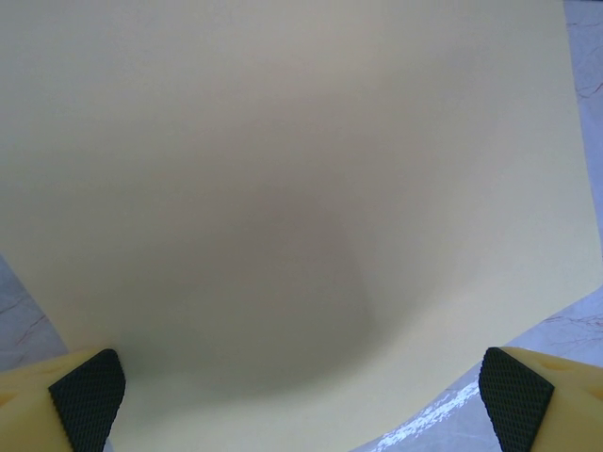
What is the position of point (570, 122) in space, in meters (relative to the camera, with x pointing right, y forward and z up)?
(0.105, 0.140, 0.040)

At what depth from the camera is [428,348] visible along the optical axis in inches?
5.05

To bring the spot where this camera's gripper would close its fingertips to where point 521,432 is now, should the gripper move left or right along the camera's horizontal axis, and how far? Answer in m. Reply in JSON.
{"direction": "right", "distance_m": 0.046}

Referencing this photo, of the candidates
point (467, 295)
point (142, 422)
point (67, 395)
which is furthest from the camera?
point (467, 295)

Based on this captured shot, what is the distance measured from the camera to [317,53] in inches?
4.09

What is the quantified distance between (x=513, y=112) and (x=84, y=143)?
0.136 m

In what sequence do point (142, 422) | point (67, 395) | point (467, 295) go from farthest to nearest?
point (467, 295)
point (142, 422)
point (67, 395)

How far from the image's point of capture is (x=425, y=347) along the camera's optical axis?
0.420 ft

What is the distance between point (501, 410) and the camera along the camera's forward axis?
0.274 feet

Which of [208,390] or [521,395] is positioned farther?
[208,390]

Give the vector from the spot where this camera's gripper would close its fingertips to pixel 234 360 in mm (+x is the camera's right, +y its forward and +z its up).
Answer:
(-18, 12, -3)

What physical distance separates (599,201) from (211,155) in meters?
0.157

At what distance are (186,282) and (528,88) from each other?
13.4cm

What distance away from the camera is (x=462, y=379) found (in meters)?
0.135

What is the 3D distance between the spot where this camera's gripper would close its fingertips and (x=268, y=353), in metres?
0.018

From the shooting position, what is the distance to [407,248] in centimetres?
12.1

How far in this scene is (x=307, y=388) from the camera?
114 millimetres

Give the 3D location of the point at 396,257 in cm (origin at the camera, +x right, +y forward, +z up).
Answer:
(3.2, 12.0, -1.0)

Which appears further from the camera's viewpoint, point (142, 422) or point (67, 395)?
point (142, 422)

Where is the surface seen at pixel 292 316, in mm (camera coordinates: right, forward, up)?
(-1, 110, -27)

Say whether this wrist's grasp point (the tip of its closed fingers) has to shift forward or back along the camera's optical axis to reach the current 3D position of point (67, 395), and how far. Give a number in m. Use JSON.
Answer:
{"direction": "back", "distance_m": 0.021}

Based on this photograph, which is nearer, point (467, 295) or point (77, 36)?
point (77, 36)

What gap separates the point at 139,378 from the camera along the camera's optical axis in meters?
0.097

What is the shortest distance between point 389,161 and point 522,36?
0.070 meters

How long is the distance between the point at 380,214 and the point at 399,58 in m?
0.048

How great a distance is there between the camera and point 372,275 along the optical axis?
0.118m

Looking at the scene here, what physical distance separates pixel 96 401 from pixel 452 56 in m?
0.140
